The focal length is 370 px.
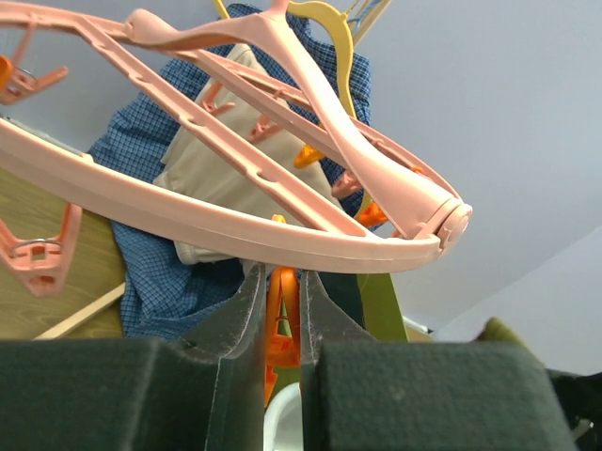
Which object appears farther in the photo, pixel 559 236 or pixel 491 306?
pixel 491 306

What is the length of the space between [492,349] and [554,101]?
0.822m

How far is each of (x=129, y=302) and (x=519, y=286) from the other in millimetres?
942

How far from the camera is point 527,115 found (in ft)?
2.263

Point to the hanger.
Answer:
(235, 225)

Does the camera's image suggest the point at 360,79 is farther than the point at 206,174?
No

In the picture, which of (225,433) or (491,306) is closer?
(225,433)

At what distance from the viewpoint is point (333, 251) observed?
0.415ft

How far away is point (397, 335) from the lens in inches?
26.88

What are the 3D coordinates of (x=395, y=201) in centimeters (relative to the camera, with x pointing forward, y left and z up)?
(16.4, -4.1, 1.3)

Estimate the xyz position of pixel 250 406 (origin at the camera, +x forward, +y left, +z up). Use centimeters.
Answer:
(8.0, 1.2, -3.9)

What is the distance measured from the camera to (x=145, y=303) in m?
0.505

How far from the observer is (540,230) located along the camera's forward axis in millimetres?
876

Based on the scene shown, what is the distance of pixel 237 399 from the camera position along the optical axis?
2.57 inches

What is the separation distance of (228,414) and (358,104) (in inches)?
16.23

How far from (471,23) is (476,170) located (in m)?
0.289

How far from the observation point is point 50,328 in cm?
46.6

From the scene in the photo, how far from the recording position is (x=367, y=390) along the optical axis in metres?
0.031
